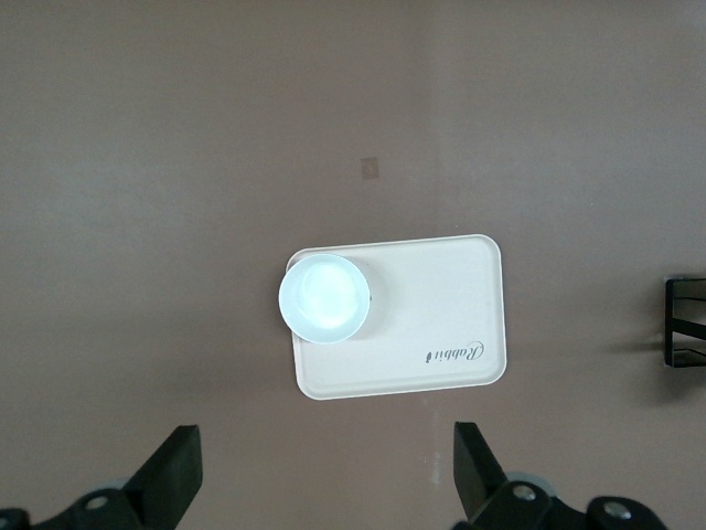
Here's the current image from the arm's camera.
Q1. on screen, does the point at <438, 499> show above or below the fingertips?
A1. Below.

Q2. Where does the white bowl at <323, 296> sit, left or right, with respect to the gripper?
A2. Left.

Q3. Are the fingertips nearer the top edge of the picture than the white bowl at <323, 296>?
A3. No.

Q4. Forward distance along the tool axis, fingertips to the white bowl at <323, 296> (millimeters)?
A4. 431 millimeters.

